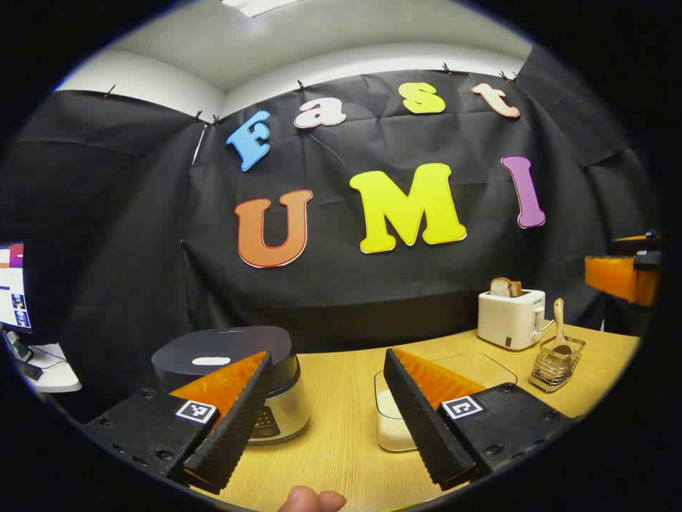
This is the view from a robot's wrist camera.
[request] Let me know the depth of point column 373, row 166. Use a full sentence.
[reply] Point column 373, row 166 has a depth from the camera of 0.686 metres.
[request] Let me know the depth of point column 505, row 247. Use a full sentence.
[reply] Point column 505, row 247 has a depth from the camera of 0.564 metres.
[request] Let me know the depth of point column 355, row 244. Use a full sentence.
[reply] Point column 355, row 244 has a depth from the camera of 0.688 metres.
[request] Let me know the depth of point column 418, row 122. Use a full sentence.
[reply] Point column 418, row 122 has a depth from the camera of 0.656 metres.
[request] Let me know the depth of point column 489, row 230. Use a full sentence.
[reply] Point column 489, row 230 has a depth from the camera of 0.577 metres.
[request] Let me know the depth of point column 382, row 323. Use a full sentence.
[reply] Point column 382, row 323 has a depth from the camera of 0.661 metres.
